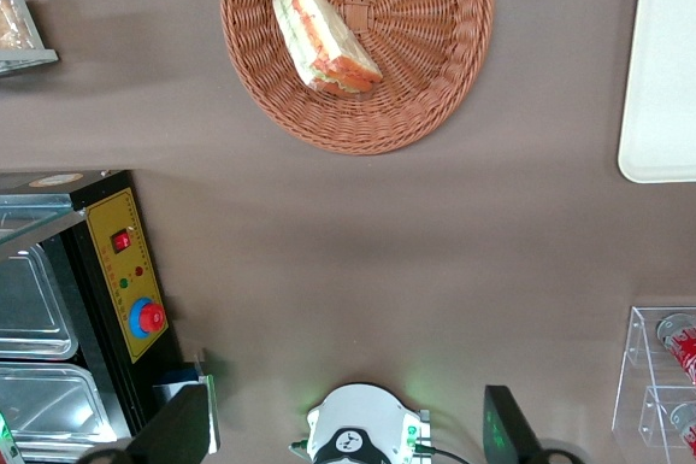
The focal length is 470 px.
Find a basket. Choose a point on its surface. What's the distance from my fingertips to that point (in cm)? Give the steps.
Where the fingertips would meet: at (350, 392), depth ≈ 16.3 cm
Basket: at (418, 4), depth ≈ 52.2 cm
Forward = object depth − fingertip depth = 52.2 − 16.3 = 35.9 cm
Right of the fingertips ≈ 5.0 cm
Down from the fingertips ≈ -32.0 cm
Distance = √(forward² + right² + down²) = √(35.9² + 5.0² + (-32.0)²) = 48.4 cm
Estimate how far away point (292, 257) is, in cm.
68.2
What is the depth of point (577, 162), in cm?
58.1
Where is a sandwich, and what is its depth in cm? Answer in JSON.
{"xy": [331, 64], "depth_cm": 45.4}
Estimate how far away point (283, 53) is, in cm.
56.1
